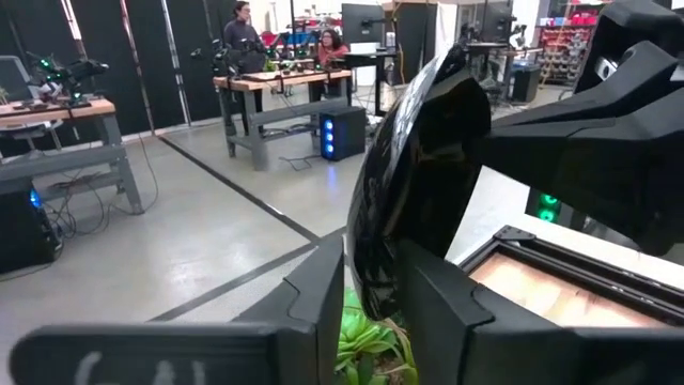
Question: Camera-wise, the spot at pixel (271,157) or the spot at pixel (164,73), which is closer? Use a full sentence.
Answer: Of the spot at pixel (271,157) and the spot at pixel (164,73), the one in front from the camera's view is the spot at pixel (271,157).

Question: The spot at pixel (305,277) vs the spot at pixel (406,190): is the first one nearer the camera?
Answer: Yes.

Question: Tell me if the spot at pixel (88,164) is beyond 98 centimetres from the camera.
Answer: Yes.

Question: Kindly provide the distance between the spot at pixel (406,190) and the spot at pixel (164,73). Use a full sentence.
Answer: The direct distance between the spot at pixel (406,190) and the spot at pixel (164,73) works out to 519 centimetres.

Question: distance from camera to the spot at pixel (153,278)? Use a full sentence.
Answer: The spot at pixel (153,278) is at a depth of 195 centimetres.

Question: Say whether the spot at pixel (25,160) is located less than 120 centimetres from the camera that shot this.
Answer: No.

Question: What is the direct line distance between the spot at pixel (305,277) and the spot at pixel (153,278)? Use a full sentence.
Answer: The Euclidean distance from the spot at pixel (305,277) to the spot at pixel (153,278) measures 221 centimetres.

